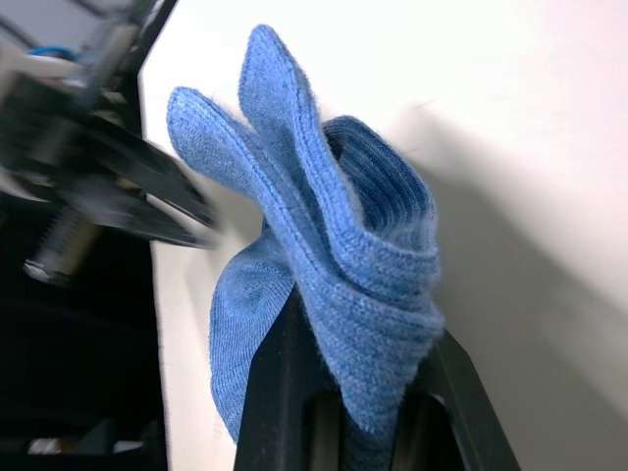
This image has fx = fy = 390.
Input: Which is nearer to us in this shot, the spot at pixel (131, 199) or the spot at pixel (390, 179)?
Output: the spot at pixel (390, 179)
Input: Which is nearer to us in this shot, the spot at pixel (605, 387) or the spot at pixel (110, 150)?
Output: the spot at pixel (605, 387)
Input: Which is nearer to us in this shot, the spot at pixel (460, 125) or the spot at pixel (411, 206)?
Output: the spot at pixel (411, 206)
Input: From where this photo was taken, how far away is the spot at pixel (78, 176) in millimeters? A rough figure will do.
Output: Estimated at 152 millimeters.
